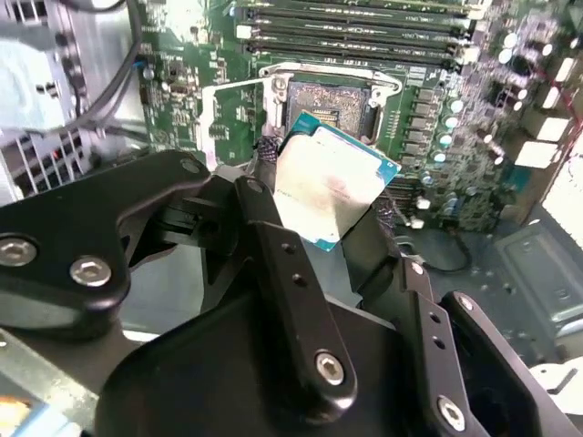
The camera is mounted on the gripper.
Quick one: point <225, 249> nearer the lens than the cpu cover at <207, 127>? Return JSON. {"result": true}
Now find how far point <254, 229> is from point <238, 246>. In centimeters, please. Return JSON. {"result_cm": 0.9}
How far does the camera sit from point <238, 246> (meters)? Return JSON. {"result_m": 0.095}
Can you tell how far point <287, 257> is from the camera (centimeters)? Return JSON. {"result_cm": 8.2}
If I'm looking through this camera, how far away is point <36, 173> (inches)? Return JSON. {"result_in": 10.3}
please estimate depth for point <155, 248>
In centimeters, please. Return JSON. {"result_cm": 9.9}
